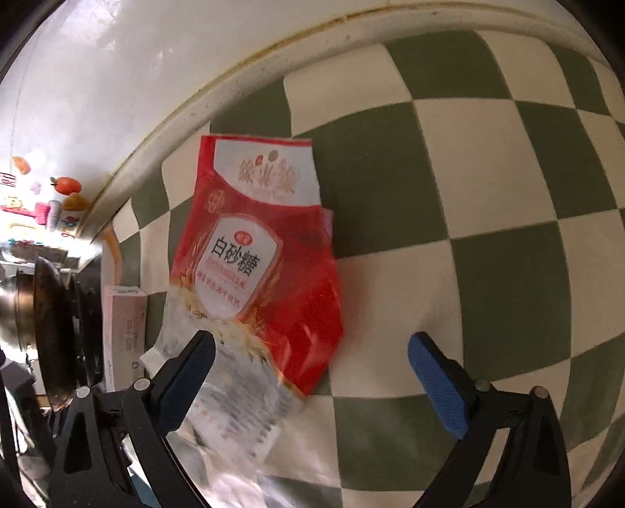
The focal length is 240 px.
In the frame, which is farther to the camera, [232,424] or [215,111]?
[215,111]

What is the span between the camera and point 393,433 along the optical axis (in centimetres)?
11.3

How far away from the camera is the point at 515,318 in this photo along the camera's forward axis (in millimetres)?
93

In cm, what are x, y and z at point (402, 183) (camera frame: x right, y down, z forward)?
(4.9, -4.4, 12.0)

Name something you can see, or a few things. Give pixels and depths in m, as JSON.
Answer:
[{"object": "red bag", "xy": [259, 266], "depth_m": 0.138}]

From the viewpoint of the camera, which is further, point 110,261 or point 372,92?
point 110,261

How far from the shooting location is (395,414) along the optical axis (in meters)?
0.114

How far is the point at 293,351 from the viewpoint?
12.7 cm

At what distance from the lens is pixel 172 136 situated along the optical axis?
19.9 cm

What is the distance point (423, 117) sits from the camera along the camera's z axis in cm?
11.4

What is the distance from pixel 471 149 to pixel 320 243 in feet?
0.340

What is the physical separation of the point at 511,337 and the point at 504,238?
0.053m

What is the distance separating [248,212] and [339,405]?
130 mm

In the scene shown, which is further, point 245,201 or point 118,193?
point 118,193

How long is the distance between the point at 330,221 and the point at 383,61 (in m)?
0.126

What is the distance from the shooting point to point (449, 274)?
109mm

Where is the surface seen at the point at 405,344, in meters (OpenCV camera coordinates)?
(0.049, 0.041, 0.115)

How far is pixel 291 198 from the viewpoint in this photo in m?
0.140
